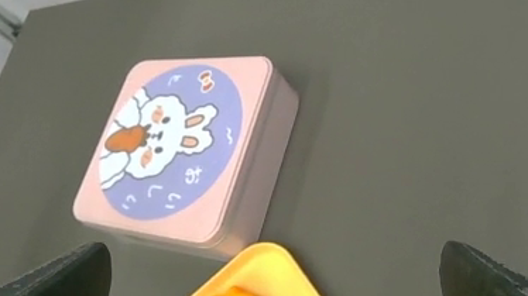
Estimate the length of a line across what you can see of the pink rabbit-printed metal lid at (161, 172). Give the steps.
Actual size ≈ 18.0 cm
Endpoints: (141, 233), (199, 60)
Size in pixels = √((199 - 141)² + (233 - 60)²) = 182 px
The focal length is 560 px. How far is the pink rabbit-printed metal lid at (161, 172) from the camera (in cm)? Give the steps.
Depth = focal length × actual size / size in pixels = 560 × 18.0 / 182 = 55.4 cm
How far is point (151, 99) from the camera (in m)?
0.555
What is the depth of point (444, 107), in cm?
47.0
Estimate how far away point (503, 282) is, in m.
0.113
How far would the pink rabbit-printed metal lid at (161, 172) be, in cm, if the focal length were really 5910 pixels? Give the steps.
Depth = focal length × actual size / size in pixels = 5910 × 18.0 / 182 = 584.5 cm
